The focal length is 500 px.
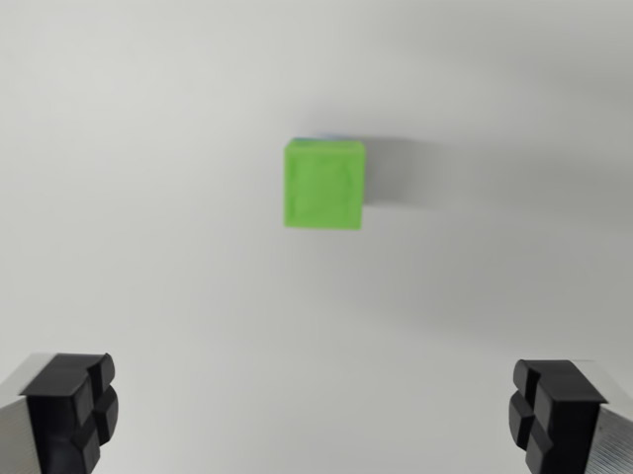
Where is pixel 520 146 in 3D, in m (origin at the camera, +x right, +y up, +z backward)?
(0.169, 0.079, -0.431)

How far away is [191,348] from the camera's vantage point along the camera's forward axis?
0.49 metres

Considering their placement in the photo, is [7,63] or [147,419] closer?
[7,63]

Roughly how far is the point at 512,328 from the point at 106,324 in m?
0.39

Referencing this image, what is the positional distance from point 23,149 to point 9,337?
185mm

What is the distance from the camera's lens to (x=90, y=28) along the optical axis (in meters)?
0.41

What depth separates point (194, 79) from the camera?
1.377 feet

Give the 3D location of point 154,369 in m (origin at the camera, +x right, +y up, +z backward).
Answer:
(-0.167, -0.130, -0.496)

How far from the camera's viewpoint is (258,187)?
1.458ft

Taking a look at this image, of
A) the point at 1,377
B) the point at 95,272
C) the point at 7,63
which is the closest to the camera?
the point at 7,63

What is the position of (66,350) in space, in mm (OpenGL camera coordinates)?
(-250, -109, -491)

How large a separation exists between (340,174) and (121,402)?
345 millimetres

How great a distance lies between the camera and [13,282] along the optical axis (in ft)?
1.55

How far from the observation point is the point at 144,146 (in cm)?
43.6

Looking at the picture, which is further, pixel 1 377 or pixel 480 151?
pixel 1 377

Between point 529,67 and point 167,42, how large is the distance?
0.30m

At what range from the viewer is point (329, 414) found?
1.665 feet

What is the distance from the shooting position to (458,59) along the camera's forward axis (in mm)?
412

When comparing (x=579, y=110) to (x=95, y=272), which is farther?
(x=95, y=272)

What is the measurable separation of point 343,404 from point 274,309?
123 millimetres

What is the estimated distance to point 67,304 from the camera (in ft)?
1.57

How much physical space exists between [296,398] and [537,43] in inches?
15.28

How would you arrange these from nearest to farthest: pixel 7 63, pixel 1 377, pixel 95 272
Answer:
1. pixel 7 63
2. pixel 95 272
3. pixel 1 377
